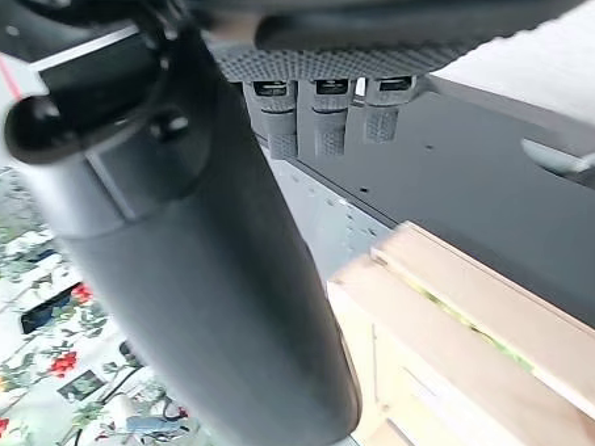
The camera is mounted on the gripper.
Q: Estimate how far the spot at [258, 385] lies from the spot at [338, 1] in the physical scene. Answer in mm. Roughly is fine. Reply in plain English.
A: Close to 59 millimeters.
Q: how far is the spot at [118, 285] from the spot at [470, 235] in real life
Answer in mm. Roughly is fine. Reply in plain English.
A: Around 510 millimeters, point to point.
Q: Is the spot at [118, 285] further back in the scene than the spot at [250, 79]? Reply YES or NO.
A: NO
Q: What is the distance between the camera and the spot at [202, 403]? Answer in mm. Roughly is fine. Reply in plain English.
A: I'd say 68 millimeters.
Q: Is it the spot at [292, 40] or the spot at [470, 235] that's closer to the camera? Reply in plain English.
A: The spot at [292, 40].
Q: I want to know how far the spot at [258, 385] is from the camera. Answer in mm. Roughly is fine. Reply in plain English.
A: 67 millimeters from the camera.
